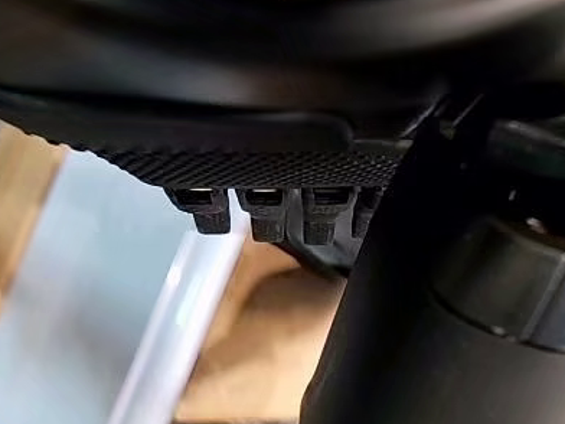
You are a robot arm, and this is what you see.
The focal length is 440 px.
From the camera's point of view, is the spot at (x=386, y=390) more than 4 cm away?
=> yes
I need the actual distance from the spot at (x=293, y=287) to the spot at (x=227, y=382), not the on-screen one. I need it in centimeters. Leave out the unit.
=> 11.5
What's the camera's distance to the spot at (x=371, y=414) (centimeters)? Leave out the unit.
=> 5.6
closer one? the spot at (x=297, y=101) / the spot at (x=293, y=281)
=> spot at (x=297, y=101)
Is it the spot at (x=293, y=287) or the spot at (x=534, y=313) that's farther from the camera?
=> spot at (x=293, y=287)
